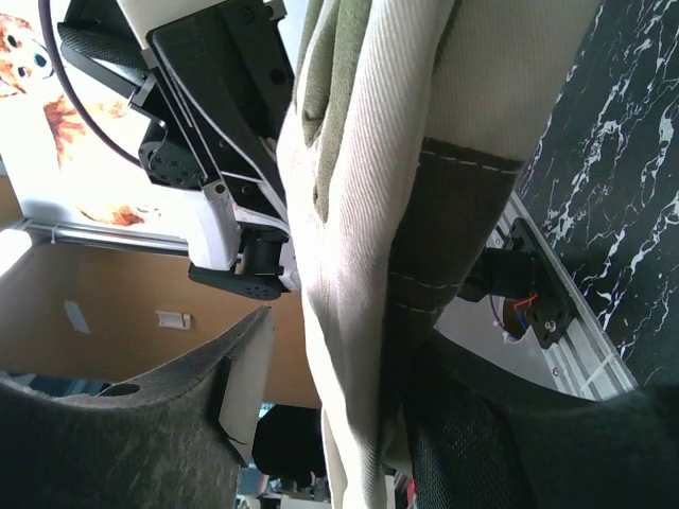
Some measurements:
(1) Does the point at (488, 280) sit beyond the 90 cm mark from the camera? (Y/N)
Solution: N.
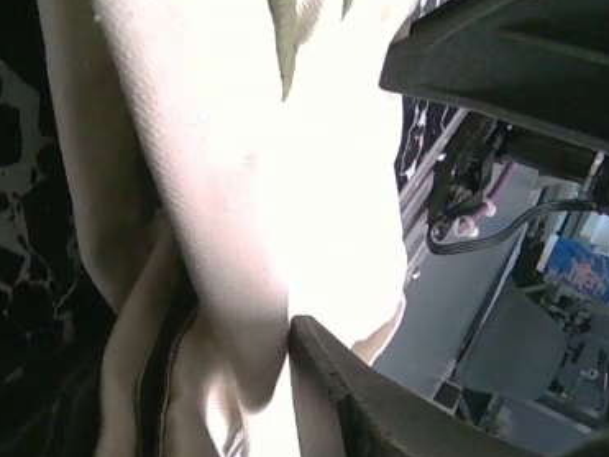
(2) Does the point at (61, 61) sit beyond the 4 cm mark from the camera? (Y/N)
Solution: Y.
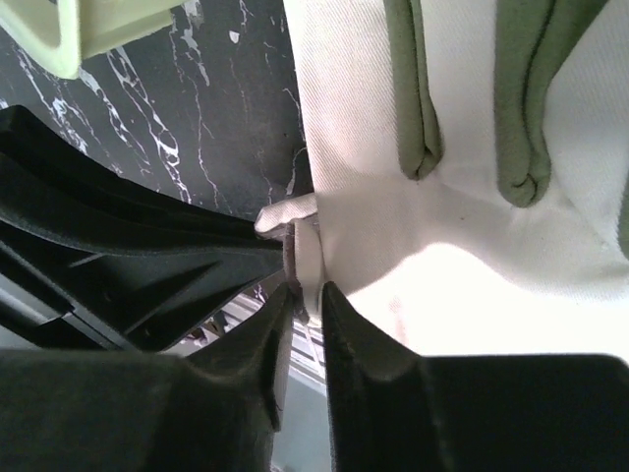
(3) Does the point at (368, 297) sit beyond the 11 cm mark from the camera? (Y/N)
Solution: Y.
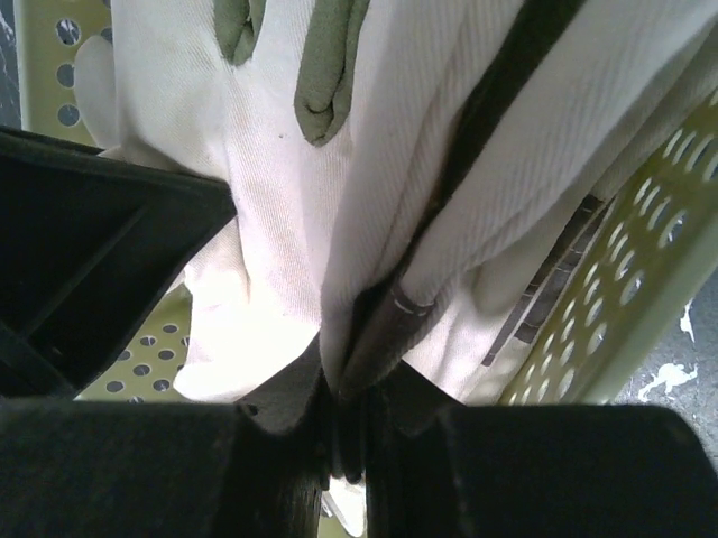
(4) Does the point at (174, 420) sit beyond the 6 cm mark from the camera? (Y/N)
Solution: N.
